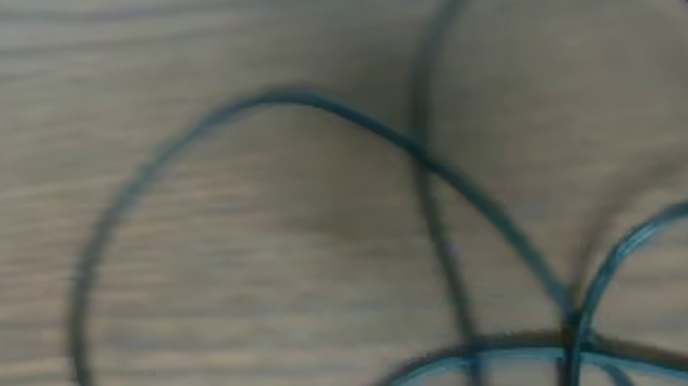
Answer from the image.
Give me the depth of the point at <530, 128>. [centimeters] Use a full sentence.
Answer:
The distance between the lens and the point at <530, 128> is 29.7 cm.
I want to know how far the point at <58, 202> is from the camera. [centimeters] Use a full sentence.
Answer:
The distance between the lens and the point at <58, 202> is 30.9 cm.
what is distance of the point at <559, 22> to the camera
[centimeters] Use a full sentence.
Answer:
The point at <559, 22> lies at roughly 30.7 cm from the camera.
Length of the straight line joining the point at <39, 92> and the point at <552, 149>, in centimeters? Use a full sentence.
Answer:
The real-world distance between the point at <39, 92> and the point at <552, 149> is approximately 21.1 cm.
